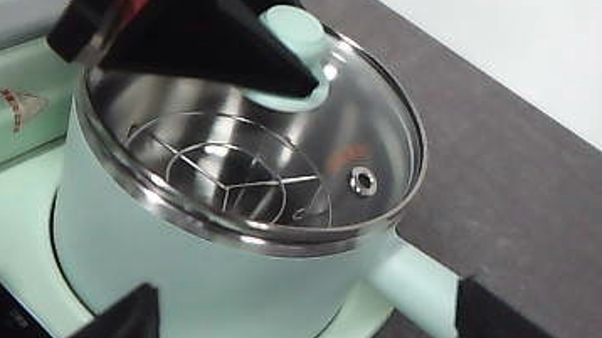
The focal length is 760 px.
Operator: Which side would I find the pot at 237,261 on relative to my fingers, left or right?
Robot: left
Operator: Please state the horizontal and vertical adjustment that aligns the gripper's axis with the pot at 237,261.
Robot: left: 2.7 cm, down: 8.1 cm
